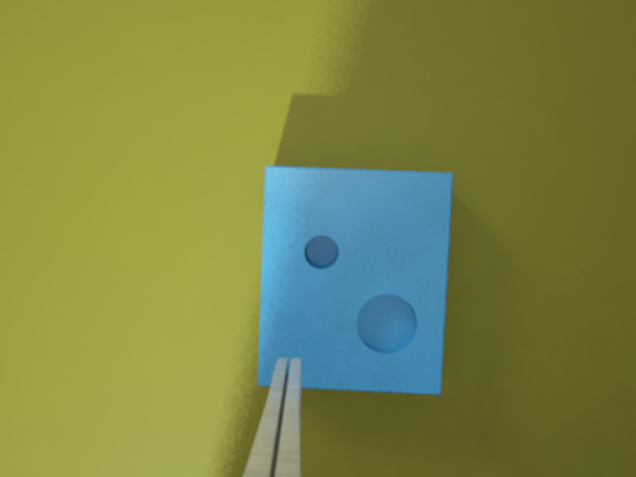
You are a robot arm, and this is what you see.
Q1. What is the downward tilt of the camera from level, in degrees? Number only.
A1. 87

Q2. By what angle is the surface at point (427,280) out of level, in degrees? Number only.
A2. 0

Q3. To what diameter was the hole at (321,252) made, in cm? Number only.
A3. 1.1

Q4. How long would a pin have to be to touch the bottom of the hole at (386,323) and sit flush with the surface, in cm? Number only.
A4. 0.5

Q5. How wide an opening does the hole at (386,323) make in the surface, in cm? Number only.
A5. 2.0

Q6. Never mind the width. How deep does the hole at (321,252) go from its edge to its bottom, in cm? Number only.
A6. 1.4

